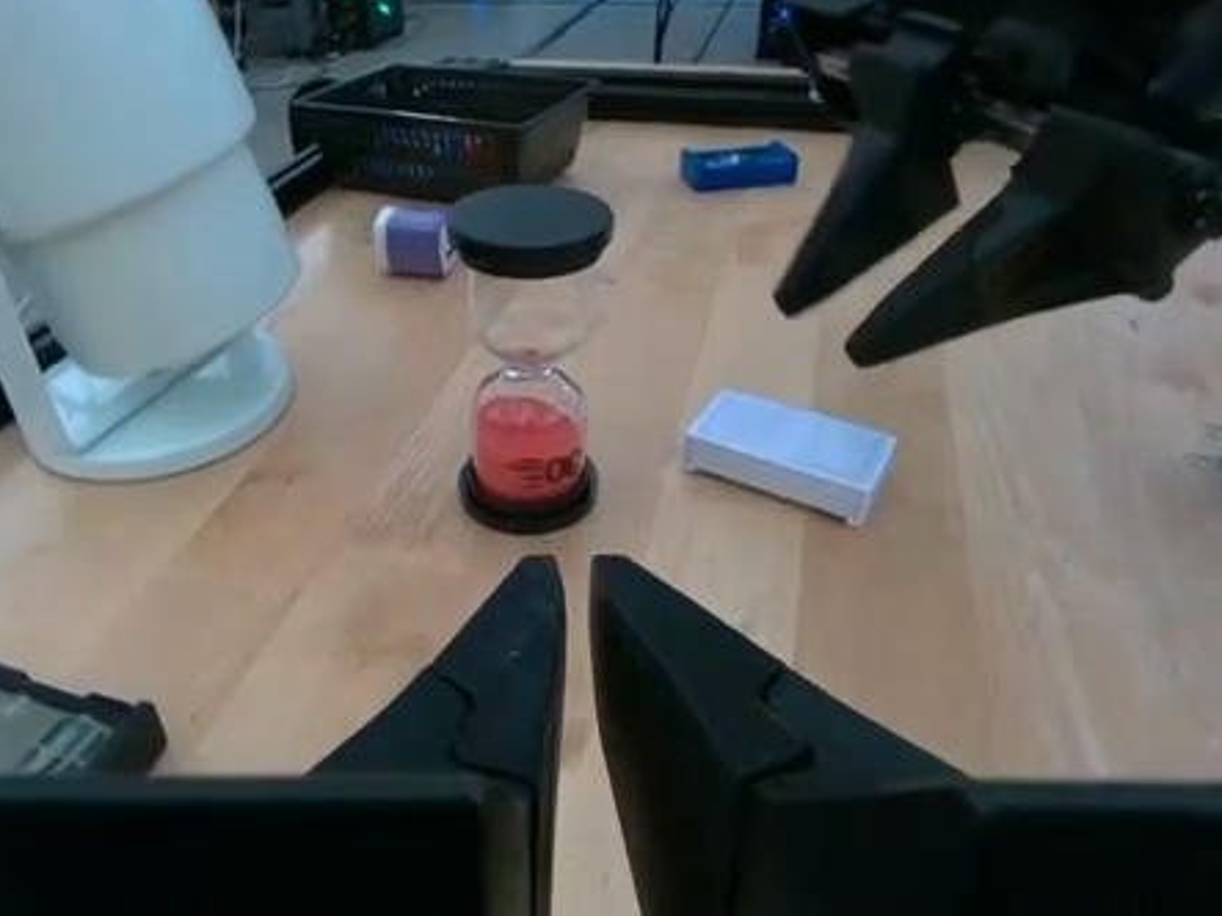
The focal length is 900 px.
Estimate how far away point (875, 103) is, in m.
0.254
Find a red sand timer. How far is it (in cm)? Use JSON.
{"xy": [528, 230], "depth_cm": 23.5}
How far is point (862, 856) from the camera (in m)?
0.044
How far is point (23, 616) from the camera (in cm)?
26.3
